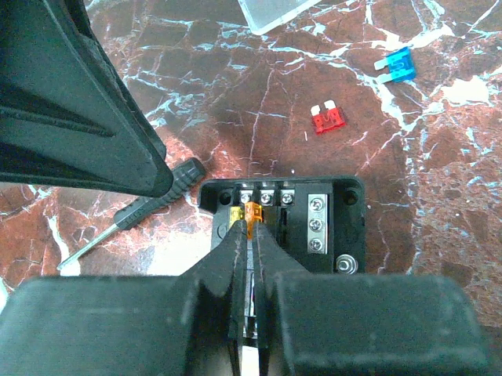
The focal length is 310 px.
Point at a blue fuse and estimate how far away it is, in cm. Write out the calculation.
Position in the image: (396, 64)
Endpoints: (390, 53), (397, 82)
Size in pixels = sqrt((397 - 390)^2 + (82 - 53)^2) = 30 px
True size ≈ 1.8 cm
Distance = focal length * true size / size in pixels = 310 * 1.8 / 30 = 18.6 cm
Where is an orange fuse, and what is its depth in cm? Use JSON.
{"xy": [251, 212], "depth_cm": 15.4}
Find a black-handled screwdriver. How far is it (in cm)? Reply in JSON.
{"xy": [150, 205], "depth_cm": 20.5}
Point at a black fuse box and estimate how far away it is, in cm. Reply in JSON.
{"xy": [321, 205], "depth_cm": 15.2}
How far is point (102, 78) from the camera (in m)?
0.12
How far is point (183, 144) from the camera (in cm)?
22.1
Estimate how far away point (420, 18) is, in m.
0.18
